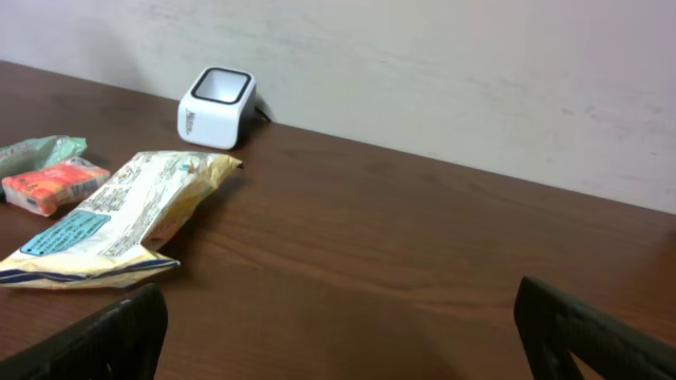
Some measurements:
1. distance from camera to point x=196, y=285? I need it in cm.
29.4 centimeters
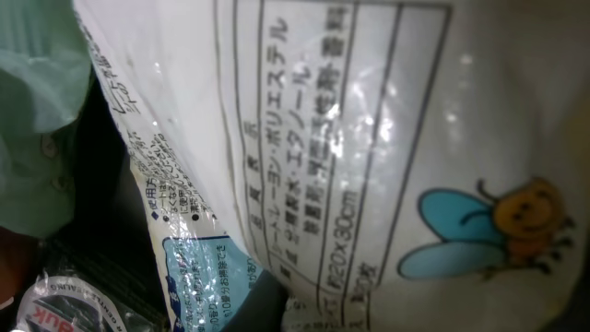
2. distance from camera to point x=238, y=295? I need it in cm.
10.3 centimeters
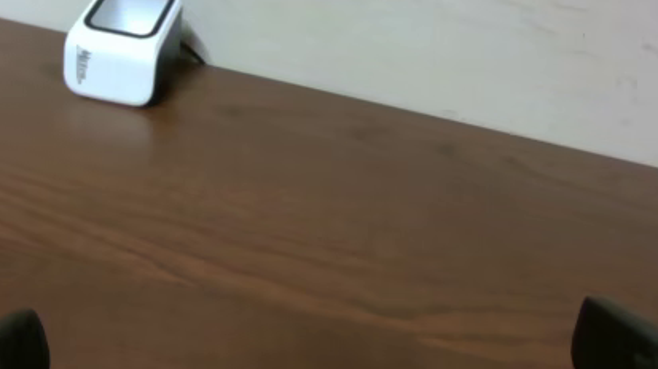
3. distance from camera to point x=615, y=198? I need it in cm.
54.2 centimeters
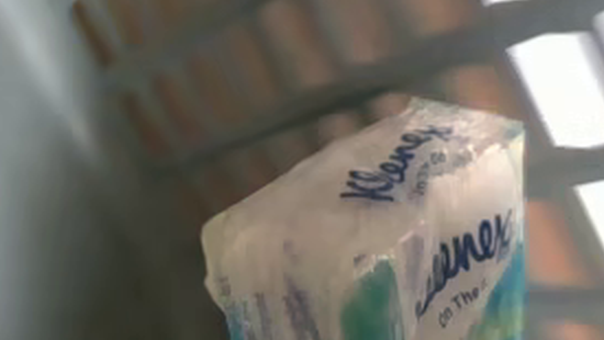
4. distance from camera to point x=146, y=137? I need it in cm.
26.5 centimeters
